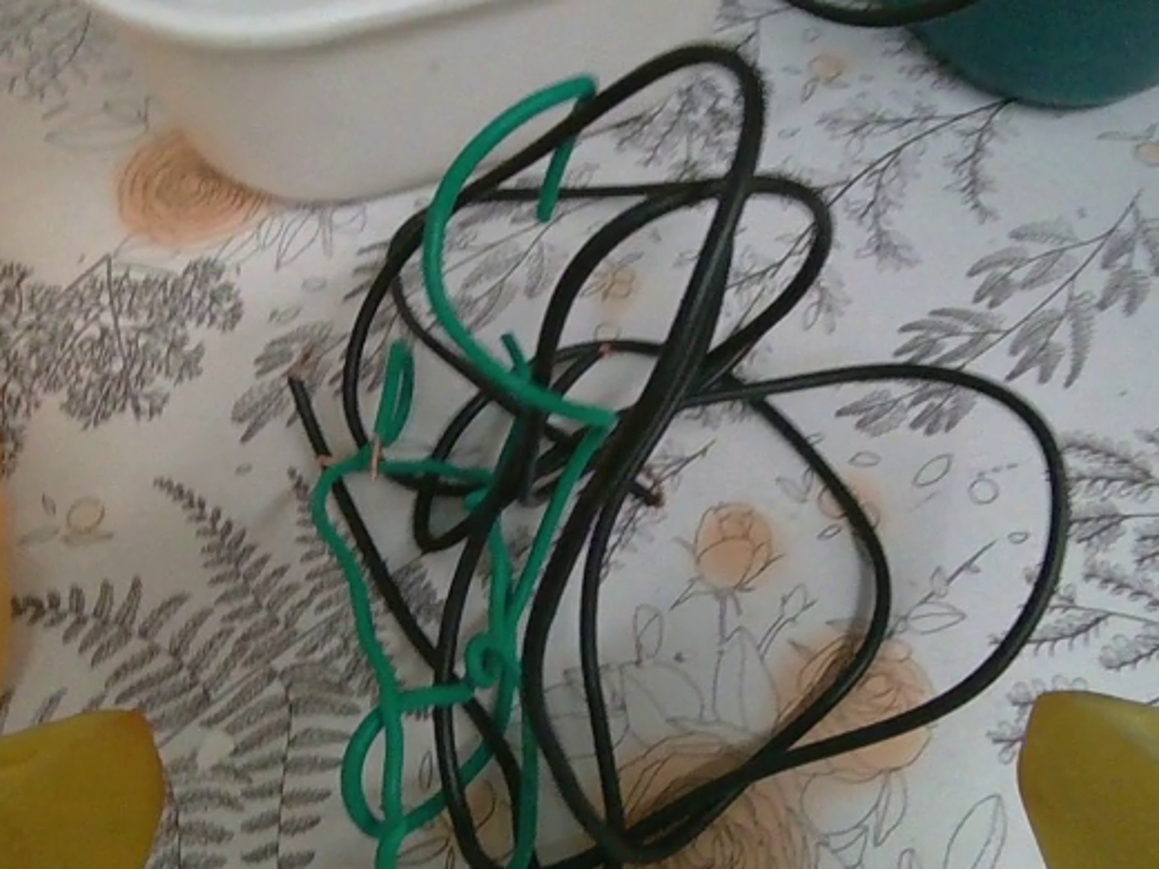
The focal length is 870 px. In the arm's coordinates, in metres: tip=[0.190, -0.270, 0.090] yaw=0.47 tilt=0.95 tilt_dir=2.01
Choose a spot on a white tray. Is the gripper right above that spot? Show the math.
White tray: at (297, 27)
Spot straight below the gripper: (575, 792)
Gap right in the image ~ -0.050 m
Gap up in the image ~ 0.123 m
Image right, in the arm's axes = (cos(yaw), sin(yaw)) = (cos(0.47), sin(0.47)) = (0.892, 0.453)
Image up, in the arm's axes = (-sin(yaw), cos(yaw)) = (-0.453, 0.892)
Move = gap right * image right + gap up * image up = -0.050 * (0.892, 0.453) + 0.123 * (-0.453, 0.892) = (-0.100, 0.087) m
New position = tip + move = (0.190, -0.270) + (-0.100, 0.087) = (0.090, -0.183) m
Distance to move = sqrt((-0.100)**2 + 0.087**2) = 0.133 m
Lined up (within 0.02 m)? 0.133 >= 0.02, so no
